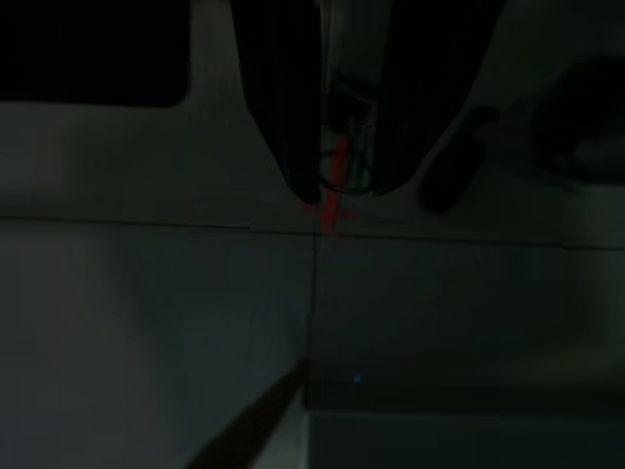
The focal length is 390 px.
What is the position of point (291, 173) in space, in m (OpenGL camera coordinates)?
(-0.006, 0.017, -0.093)

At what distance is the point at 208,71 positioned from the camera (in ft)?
2.02

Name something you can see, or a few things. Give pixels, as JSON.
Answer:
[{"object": "keys", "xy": [337, 181]}]

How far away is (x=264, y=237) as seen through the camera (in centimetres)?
65.0

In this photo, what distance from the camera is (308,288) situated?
2.176 feet

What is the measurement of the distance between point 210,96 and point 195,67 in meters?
0.05

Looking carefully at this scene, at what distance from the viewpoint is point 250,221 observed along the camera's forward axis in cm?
64.7

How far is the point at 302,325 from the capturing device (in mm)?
671

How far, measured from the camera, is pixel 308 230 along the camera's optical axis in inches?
25.60

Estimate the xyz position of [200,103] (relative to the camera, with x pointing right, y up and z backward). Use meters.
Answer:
(-0.184, 0.227, -0.624)

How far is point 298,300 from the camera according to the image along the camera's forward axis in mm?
665

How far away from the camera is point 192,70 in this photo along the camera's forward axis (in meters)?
0.62
